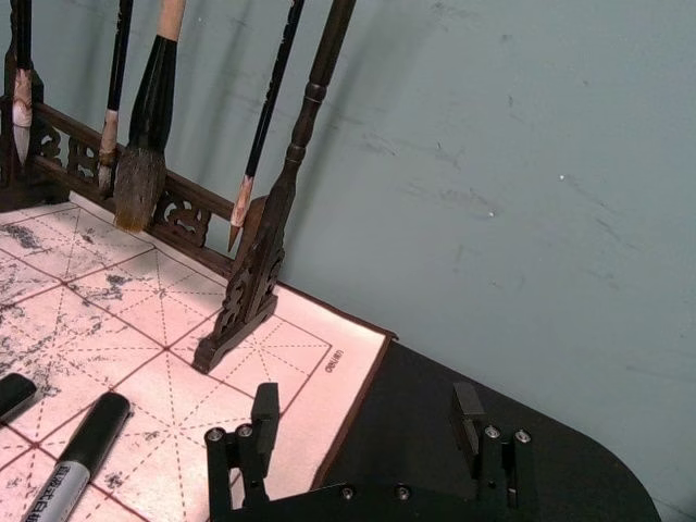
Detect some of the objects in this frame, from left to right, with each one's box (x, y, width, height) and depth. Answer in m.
wooden brush stand: [0, 0, 355, 373], 0.410 m
white calligraphy practice mat: [0, 196, 388, 326], 0.323 m
calligraphy brush: [12, 0, 21, 165], 0.336 m
black marker pen: [23, 393, 106, 129], 0.216 m
calligraphy brush: [98, 0, 35, 197], 0.319 m
calligraphy brush: [114, 0, 71, 232], 0.303 m

